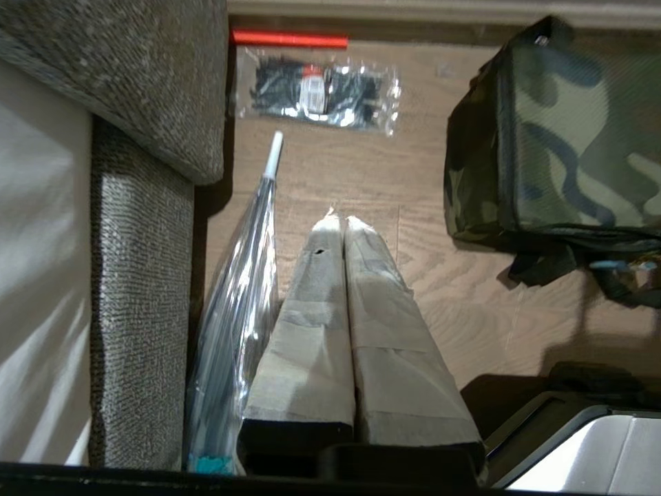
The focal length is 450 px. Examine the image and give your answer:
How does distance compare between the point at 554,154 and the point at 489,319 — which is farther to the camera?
the point at 489,319

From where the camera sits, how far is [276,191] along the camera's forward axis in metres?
0.629

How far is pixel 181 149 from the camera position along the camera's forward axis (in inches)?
13.93

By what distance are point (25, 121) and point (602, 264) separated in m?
0.620

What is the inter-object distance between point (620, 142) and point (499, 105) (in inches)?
4.85

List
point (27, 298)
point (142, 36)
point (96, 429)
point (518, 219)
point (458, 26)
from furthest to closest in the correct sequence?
point (458, 26) → point (518, 219) → point (96, 429) → point (142, 36) → point (27, 298)

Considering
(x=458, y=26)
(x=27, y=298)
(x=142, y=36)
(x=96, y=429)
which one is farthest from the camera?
(x=458, y=26)

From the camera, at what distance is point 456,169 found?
589mm

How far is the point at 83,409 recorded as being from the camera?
26.9cm

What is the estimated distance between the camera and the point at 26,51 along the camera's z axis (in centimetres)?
16.6

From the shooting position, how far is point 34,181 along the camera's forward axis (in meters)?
0.215

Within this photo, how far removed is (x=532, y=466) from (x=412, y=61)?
0.529 metres

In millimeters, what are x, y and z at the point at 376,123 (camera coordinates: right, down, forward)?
(63, -175, 640)

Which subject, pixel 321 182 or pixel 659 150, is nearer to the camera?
pixel 659 150

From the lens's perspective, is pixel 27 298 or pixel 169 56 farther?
pixel 169 56

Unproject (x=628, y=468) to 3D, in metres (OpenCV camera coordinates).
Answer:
(0.232, 0.172, 0.362)

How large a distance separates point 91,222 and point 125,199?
29 mm

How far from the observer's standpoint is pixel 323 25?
620 millimetres

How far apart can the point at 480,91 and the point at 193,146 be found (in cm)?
34.0

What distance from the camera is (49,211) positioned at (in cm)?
22.9

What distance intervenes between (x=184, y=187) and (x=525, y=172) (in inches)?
13.69

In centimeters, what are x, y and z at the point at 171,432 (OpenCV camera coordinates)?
(-16.0, 18.5, 43.0)

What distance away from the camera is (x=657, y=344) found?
0.633 meters
